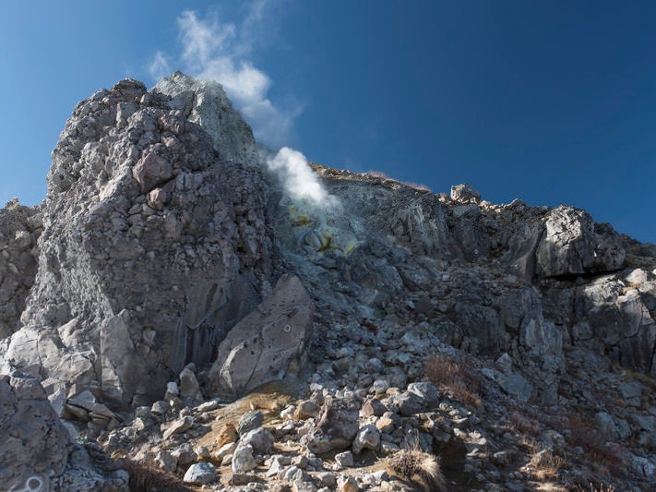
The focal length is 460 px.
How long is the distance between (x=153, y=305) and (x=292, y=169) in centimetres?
1557

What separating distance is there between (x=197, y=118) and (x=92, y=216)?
13.3 meters

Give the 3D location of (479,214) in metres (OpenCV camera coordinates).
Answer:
(7.89, -1.63, 23.66)

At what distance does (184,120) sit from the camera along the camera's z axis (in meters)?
15.3

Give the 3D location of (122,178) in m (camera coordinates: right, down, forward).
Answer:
(-5.87, -1.93, 13.26)

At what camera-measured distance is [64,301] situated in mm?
12538

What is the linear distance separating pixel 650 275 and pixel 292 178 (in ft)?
56.9

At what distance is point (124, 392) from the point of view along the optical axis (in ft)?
35.8

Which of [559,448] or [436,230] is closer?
[559,448]

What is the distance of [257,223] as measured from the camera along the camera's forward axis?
14891mm

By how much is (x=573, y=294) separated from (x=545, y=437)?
1116 cm

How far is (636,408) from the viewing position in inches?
584

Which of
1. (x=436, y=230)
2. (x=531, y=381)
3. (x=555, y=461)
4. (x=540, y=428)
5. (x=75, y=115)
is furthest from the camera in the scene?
(x=436, y=230)

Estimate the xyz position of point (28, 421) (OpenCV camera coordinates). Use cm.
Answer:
(-409, 239, 637)

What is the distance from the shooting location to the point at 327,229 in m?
21.0

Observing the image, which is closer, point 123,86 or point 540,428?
point 540,428

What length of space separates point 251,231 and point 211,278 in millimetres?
2419

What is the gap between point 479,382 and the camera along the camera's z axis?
1162 centimetres

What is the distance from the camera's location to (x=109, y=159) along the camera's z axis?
46.8 ft

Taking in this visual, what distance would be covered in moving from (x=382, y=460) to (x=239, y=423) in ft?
10.4

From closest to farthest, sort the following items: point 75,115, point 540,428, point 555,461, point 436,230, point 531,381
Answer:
point 555,461 → point 540,428 → point 531,381 → point 75,115 → point 436,230

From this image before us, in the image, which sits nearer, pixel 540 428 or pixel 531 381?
pixel 540 428

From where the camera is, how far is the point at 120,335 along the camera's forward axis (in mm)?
11290
